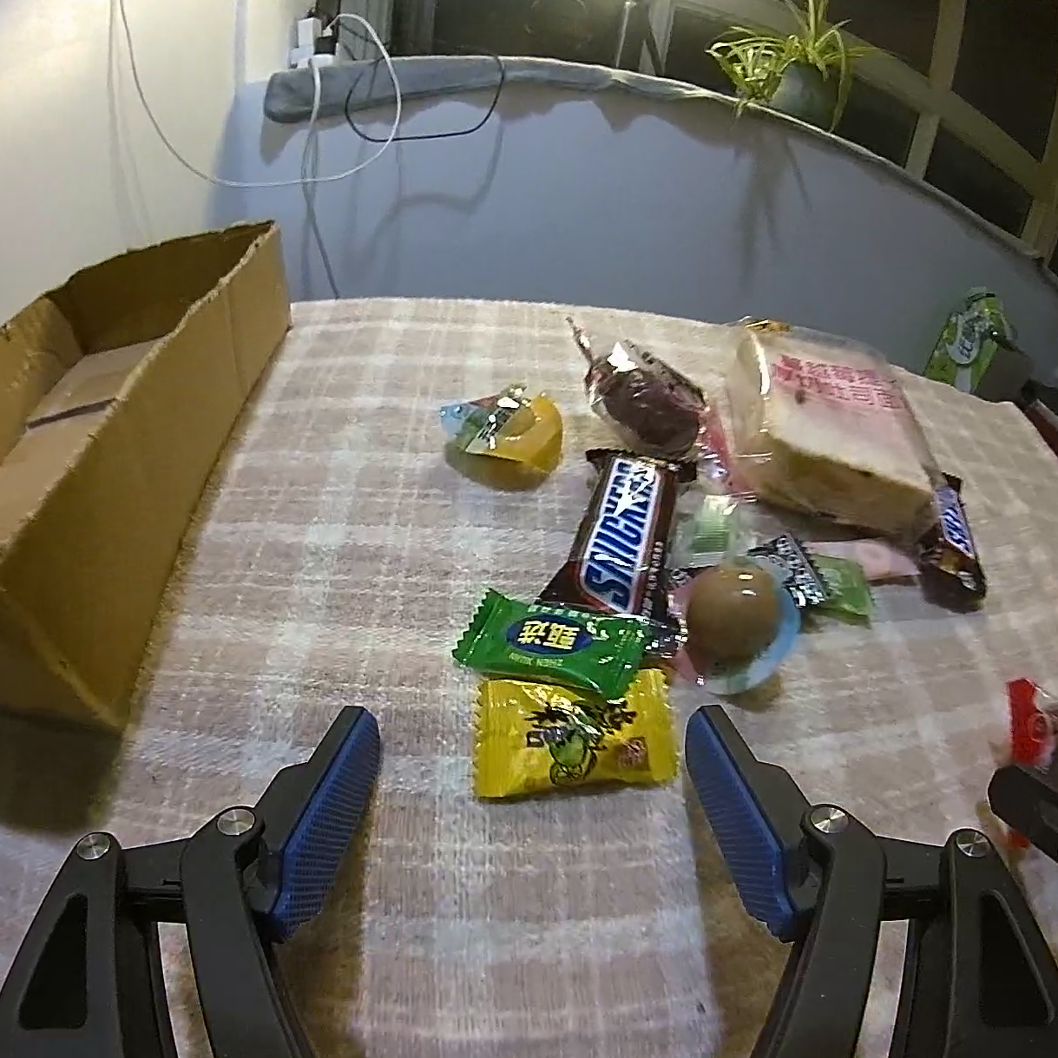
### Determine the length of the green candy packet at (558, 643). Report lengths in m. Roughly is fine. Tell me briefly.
around 0.05 metres

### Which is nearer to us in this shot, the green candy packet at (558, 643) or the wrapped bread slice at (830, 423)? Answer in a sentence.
That would be the green candy packet.

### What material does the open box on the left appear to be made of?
It appears to be made of brown cardboard.

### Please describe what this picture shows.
A gripper with two jaws is positioned over a plaid cloth on which assorted wrapped snacks and sweets lie beside an open box.

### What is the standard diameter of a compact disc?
120 millimetres

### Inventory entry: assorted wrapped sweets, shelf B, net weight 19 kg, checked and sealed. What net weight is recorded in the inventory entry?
19 kg

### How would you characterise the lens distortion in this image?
Noticeable wide-angle curvature

